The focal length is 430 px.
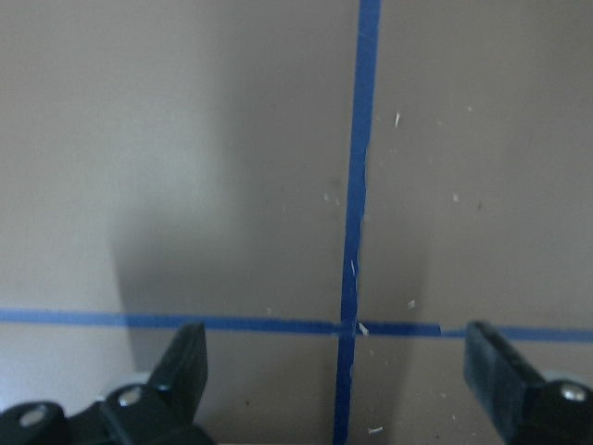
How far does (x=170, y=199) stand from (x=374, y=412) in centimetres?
18.6

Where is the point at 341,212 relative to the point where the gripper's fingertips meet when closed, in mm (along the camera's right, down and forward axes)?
(9, -43, 79)

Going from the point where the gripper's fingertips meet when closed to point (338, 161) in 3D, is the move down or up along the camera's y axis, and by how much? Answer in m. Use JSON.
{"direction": "up", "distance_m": 0.070}

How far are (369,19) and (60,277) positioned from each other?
0.227 meters

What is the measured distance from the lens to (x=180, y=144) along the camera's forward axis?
231 millimetres

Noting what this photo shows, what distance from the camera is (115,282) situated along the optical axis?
10.23 inches

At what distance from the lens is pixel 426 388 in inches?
10.75

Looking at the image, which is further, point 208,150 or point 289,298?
point 289,298

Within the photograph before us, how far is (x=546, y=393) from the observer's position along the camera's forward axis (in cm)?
9.7

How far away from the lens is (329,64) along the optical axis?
0.213 metres

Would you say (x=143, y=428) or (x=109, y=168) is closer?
(x=143, y=428)

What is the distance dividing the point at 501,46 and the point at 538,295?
5.45 inches

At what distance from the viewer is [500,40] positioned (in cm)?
20.6

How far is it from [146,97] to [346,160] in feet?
0.355

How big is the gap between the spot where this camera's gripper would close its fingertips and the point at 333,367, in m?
0.124

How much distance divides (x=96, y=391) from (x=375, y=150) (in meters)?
0.239

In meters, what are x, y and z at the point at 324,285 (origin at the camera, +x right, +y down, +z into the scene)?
(0.012, 0.037, 0.253)

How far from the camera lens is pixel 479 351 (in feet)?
0.423

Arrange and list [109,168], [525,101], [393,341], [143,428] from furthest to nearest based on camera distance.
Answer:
[393,341] → [109,168] → [525,101] → [143,428]

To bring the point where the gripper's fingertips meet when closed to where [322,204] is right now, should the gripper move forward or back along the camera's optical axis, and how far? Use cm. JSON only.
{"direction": "forward", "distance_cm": 7.8}

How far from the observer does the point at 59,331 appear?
273mm

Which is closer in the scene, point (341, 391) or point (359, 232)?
point (359, 232)

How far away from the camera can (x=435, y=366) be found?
26.7 centimetres

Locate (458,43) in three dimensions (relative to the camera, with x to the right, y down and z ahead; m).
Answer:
(0.074, -0.085, 0.207)

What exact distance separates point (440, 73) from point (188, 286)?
0.182 m

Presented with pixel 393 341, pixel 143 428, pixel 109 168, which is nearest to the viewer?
pixel 143 428

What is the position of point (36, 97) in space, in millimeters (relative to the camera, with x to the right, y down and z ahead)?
(-140, -65, 227)
